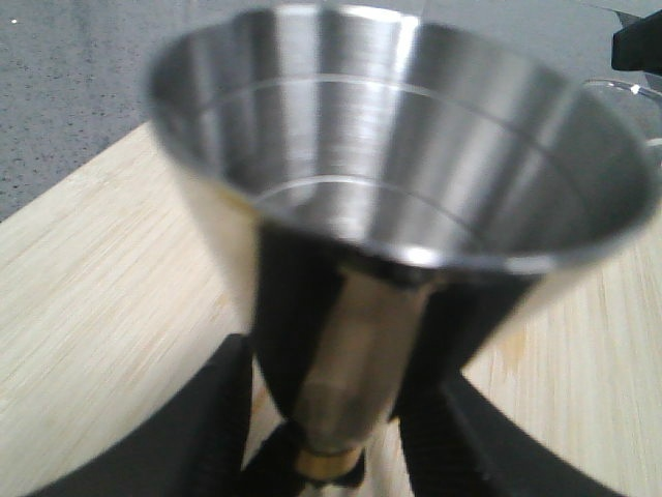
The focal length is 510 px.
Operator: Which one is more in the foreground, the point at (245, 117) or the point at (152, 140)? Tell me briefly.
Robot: The point at (245, 117), by the look of it.
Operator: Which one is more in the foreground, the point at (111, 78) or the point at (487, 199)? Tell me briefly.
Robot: The point at (487, 199), by the look of it.
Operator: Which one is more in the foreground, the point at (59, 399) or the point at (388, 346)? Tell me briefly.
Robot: The point at (388, 346), by the look of it.
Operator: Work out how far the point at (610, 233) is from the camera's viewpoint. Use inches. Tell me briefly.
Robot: Roughly 2.8 in from the viewpoint.
